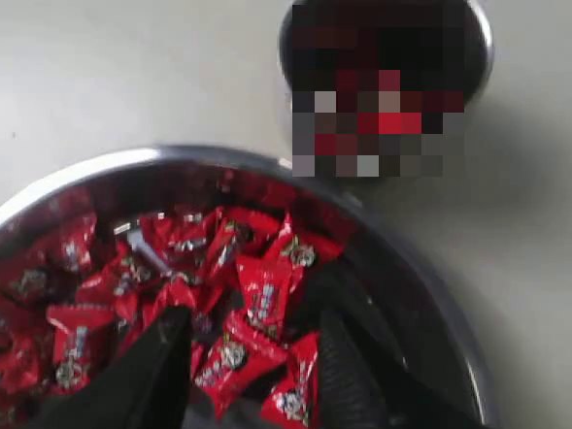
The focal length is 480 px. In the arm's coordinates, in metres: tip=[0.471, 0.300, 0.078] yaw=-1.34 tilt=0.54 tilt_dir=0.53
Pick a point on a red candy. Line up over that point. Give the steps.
Red candy: pixel (287, 407)
Going straight down, the gripper lands at: (285, 321)
Offset right in the image ≈ 0.000 m
Offset up in the image ≈ -0.033 m
Image right, in the arm's axes = (cos(yaw), sin(yaw)) = (cos(-1.34), sin(-1.34)) = (0.229, -0.973)
Image up, in the arm's axes = (-sin(yaw), cos(yaw)) = (0.973, 0.229)
Move = offset right × image right + offset up × image up = 0.000 × (0.229, -0.973) + (-0.033) × (0.973, 0.229) = (-0.032, -0.008) m
Goal = tip + move = (0.471, 0.300) + (-0.032, -0.008) = (0.439, 0.292) m
Distance to move = √((-0.032)² + (-0.008)²) = 0.033 m
Lined up before moving (within 0.02 m)? 0.033 ≥ 0.02, so no
